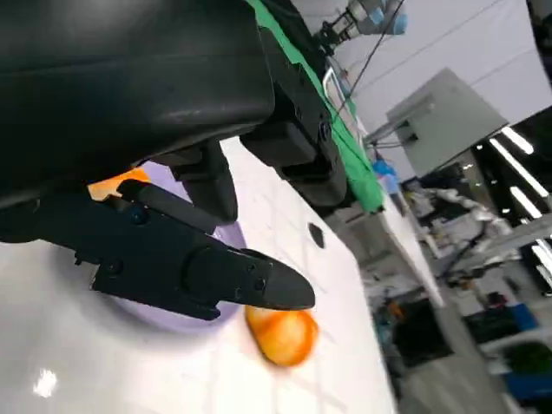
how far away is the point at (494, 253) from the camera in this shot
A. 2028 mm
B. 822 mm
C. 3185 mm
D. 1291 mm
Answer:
A. 2028 mm
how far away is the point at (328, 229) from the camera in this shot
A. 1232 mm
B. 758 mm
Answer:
B. 758 mm
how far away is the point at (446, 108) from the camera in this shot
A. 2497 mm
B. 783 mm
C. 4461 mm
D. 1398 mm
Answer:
D. 1398 mm
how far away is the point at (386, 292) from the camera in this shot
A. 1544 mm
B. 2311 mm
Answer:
B. 2311 mm
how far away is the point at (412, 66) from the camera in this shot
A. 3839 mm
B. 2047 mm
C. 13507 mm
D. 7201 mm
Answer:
B. 2047 mm
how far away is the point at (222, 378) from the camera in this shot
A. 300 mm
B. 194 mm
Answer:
A. 300 mm
